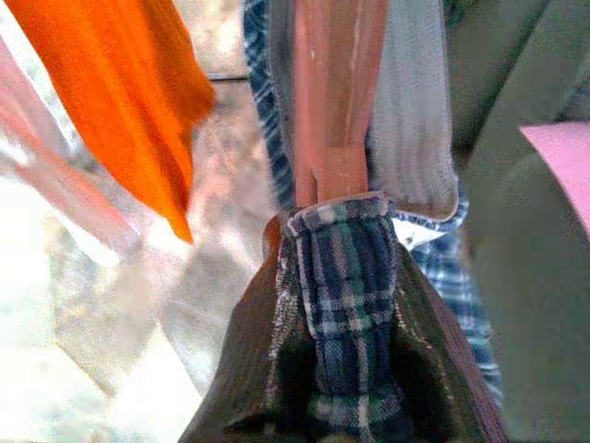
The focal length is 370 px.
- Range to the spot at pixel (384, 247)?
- roughly 0.064 metres
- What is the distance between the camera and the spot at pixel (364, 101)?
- roughly 0.066 metres
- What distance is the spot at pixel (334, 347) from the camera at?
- roughly 0.060 metres
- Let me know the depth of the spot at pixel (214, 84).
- roughly 1.023 metres
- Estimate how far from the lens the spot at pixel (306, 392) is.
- roughly 0.062 metres
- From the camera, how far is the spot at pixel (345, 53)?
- roughly 0.063 metres
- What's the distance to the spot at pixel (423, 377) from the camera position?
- roughly 0.059 metres
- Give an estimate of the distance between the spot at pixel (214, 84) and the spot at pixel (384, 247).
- roughly 1.057 metres
